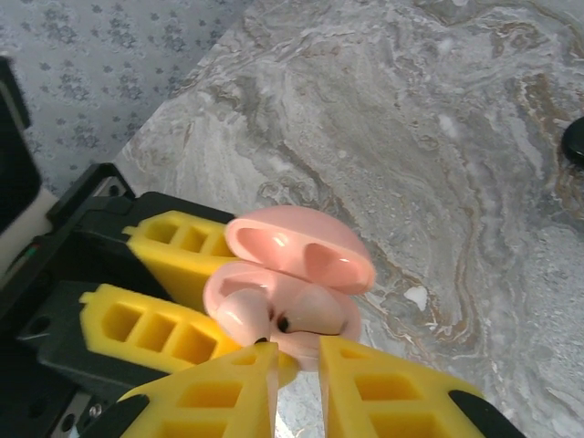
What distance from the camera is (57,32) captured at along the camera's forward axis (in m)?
0.517

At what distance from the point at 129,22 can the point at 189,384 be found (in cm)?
65.3

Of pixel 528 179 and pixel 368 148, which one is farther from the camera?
pixel 368 148

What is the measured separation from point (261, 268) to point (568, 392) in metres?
0.269

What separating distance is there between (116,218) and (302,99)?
384mm

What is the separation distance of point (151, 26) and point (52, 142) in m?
0.255

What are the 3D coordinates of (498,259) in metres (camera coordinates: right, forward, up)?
(0.173, 0.299, -0.035)

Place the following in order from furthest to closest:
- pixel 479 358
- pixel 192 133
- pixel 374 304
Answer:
1. pixel 192 133
2. pixel 374 304
3. pixel 479 358

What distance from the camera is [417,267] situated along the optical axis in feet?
1.067

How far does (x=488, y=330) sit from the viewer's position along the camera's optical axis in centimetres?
28.2

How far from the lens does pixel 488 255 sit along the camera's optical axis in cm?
30.3

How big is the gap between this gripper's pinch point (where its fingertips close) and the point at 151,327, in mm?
46

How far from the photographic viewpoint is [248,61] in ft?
1.812

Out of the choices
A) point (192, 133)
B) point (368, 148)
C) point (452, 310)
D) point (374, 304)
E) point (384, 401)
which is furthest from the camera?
point (192, 133)

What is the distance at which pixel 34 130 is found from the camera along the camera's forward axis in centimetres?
56.5

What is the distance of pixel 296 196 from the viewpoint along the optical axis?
41.4cm

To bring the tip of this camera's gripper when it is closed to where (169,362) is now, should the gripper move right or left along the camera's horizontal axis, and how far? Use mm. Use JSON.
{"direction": "left", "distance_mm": 36}

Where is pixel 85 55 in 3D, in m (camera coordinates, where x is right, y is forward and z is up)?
(-0.327, 0.554, 0.256)

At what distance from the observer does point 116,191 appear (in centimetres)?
15.5

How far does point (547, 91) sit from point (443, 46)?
0.125m

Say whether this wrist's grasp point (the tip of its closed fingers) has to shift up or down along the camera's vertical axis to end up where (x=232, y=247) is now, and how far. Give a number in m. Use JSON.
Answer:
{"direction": "up", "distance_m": 0.027}

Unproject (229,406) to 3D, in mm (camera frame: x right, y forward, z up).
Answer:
(-13, 72, -38)

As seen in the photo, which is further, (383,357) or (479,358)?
(479,358)

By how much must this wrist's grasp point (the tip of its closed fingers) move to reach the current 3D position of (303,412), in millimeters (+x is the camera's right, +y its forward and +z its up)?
(8, 225, -139)

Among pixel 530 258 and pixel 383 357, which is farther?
pixel 530 258

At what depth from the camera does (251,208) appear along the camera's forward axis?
436 millimetres

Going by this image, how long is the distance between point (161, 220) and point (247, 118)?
0.400 m
